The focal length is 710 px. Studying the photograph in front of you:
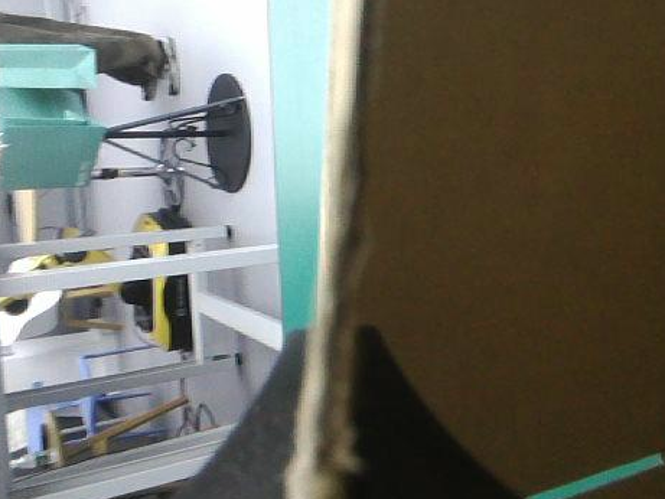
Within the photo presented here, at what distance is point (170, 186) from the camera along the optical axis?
4054mm

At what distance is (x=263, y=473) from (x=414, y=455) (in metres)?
0.017

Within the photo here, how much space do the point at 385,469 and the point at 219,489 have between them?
17 millimetres

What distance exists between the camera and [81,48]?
9.692ft

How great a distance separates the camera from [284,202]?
62.0cm

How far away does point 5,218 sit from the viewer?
387.4 cm

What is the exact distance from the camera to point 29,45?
2.906 meters

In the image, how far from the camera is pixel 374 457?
8.1cm

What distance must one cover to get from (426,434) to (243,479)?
2.2 centimetres

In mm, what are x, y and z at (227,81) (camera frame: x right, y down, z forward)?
(-459, -734, 3060)

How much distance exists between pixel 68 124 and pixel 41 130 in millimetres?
107

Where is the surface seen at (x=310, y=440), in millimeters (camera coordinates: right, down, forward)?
(-3, 22, 86)

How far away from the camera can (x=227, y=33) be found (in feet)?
9.879

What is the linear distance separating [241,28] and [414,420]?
2971 mm

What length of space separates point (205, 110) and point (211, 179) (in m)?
0.347

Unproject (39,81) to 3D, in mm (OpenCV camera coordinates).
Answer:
(-1200, -691, 2889)

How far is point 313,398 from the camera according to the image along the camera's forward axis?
0.309 ft

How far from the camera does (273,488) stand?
7.5 centimetres
